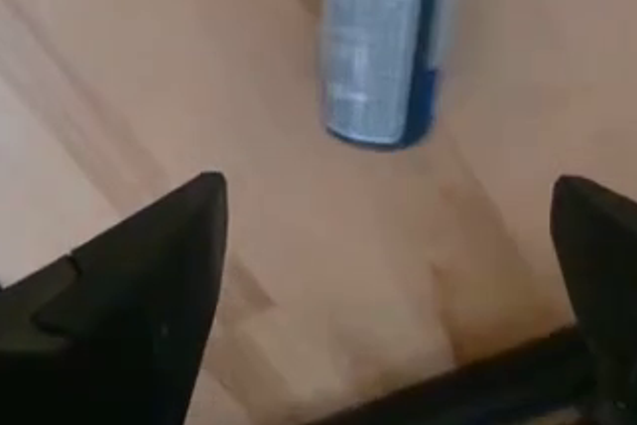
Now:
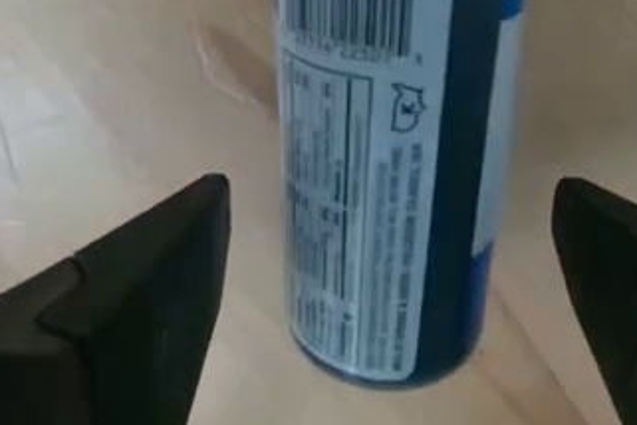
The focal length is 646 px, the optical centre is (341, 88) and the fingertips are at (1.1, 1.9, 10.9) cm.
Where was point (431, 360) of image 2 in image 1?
[409, 136]
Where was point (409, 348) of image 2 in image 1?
[398, 123]
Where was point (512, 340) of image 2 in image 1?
[450, 157]
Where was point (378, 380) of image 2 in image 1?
[380, 146]
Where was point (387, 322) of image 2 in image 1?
[386, 107]
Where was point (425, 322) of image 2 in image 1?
[408, 112]
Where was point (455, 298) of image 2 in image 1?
[418, 95]
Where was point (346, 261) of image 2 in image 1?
[365, 69]
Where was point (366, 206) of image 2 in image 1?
[376, 37]
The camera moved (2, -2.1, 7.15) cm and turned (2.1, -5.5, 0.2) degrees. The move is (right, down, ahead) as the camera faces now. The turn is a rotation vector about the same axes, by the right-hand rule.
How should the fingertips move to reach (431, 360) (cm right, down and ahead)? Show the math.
Same point in image 1: (409, 136)
Lens distortion: small
Without the rotation = (409, 136) rotated by (-2.1, 5.5, -0.2) degrees = (473, 160)
Disparity in y = 160 - 360 = -200 px
Pixels from centre = 160 - 88 = 72 px
Depth = (focal length * move down - pixels from centre * move ahead) / disparity = (646 * (-2.1) - 72 * 7.15) / (-200) = (-1356.6 - 514.8) / (-200) = -1871.4 / (-200) = 9.4 cm
Right of the camera = (x - centre x) * depth / focal length = (431 - 341) * 9.4 / 646 = 1.3 cm
Down from the camera = (y - centre y) * depth / focal length = (360 - 88) * 9.4 / 646 = 4.0 cm
From the fingertips = (right, down, depth) - fingertips = (1.3, 4.0, 9.4) - (1.1, 1.9, 10.9) = (0.2, 2.1, -1.5) cm
Would the fingertips close on that exact spot? maybe
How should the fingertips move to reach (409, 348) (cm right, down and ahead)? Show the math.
Same point in image 1: (398, 123)
Lens distortion: small
Without the rotation = (398, 123) rotated by (-2.1, 5.5, -0.2) degrees = (462, 147)
Disparity in y = 147 - 348 = -201 px
Pixels from centre = 147 - 88 = 59 px
Depth = (focal length * move down - pixels from centre * move ahead) / disparity = (646 * (-2.1) - 59 * 7.15) / (-201) = (-1356.6 - 421.85) / (-201) = -1778.45 / (-201) = 8.8 cm
Right of the camera = (x - centre x) * depth / focal length = (409 - 341) * 8.8 / 646 = 0.9 cm
Down from the camera = (y - centre y) * depth / focal length = (348 - 88) * 8.8 / 646 = 3.5 cm
From the fingertips = (right, down, depth) - fingertips = (0.9, 3.5, 8.8) - (1.1, 1.9, 10.9) = (-0.2, 1.6, -2.1) cm
Would the fingertips close on that exact spot? maybe
